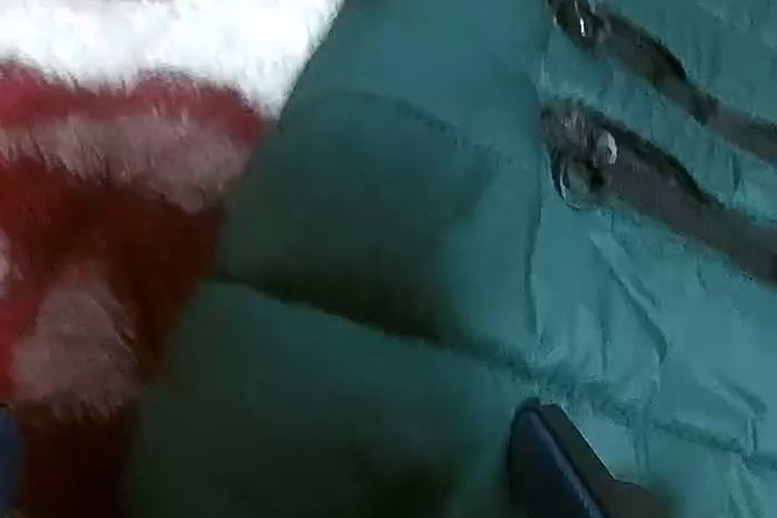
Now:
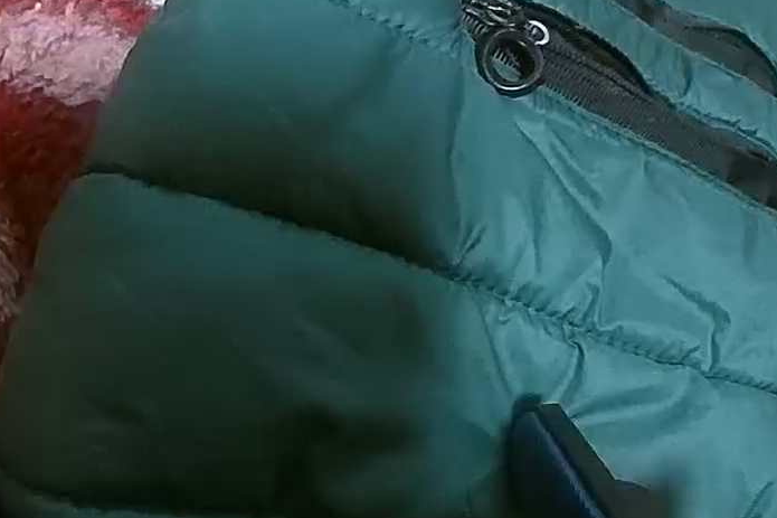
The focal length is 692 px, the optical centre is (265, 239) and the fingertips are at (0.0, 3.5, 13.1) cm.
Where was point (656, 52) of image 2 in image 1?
[709, 153]
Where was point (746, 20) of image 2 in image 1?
out of view
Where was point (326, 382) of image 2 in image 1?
[419, 469]
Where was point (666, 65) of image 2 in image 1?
[718, 166]
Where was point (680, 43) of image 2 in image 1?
[730, 141]
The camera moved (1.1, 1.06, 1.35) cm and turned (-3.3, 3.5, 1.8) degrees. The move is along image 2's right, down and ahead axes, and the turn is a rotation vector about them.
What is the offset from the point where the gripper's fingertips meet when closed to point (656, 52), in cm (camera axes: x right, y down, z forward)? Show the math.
Match in image 1: (709, 153)
Lens distortion: too large to triangulate
Depth by eye ≈ 13.9 cm
Right of the camera ≈ 9.2 cm
Down from the camera ≈ -4.4 cm
From the fingertips = (right, down, depth) - fingertips = (9.2, -4.4, 13.9) - (0.0, 3.5, 13.1) = (9.2, -7.9, 0.8) cm
Would the fingertips close on that exact spot? no
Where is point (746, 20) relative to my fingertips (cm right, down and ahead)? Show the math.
Match in image 1: out of view, so can't triangulate
Depth by eye ≈ 15.9 cm
Right of the camera ≈ 14.1 cm
Down from the camera ≈ -6.4 cm
From the fingertips = (right, down, depth) - fingertips = (14.1, -6.4, 15.9) - (0.0, 3.5, 13.1) = (14.1, -9.9, 2.8) cm
Would the fingertips close on that exact spot? no
